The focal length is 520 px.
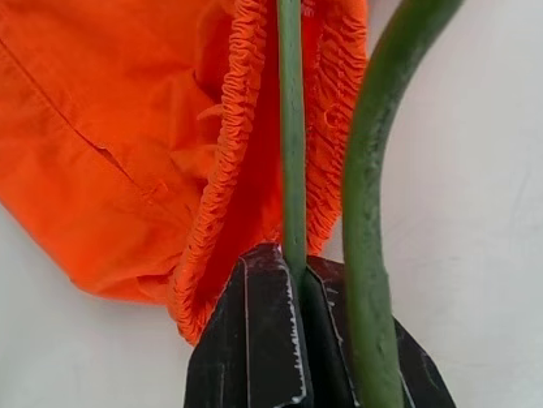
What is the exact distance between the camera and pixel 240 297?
0.073 meters

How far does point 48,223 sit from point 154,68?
0.064 metres

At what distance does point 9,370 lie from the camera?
0.595 ft

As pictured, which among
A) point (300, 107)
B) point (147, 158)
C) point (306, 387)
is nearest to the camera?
point (306, 387)

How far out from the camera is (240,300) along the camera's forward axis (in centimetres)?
7.3

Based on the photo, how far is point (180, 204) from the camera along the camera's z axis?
0.509 ft

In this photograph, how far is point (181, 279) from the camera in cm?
12.0

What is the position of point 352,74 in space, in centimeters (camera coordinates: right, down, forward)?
(1.6, -2.5, 10.1)

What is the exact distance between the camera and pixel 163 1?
16.4 centimetres

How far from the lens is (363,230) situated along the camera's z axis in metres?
0.061

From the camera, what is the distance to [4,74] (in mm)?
186

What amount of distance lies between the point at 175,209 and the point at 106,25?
69 millimetres

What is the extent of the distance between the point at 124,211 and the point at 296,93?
94 millimetres

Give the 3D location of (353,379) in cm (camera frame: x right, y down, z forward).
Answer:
(1.0, 2.1, 6.0)

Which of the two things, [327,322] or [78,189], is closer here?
[327,322]

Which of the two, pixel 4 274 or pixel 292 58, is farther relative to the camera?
pixel 4 274

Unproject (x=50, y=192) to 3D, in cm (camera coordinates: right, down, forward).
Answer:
(-7.7, -0.4, 17.6)

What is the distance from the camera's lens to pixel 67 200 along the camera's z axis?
174mm

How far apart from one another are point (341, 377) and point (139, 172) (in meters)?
0.113

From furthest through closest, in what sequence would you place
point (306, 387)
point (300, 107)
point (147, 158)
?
point (147, 158), point (300, 107), point (306, 387)

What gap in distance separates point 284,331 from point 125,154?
0.362 ft

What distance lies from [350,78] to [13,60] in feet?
0.466

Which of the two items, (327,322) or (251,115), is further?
(251,115)
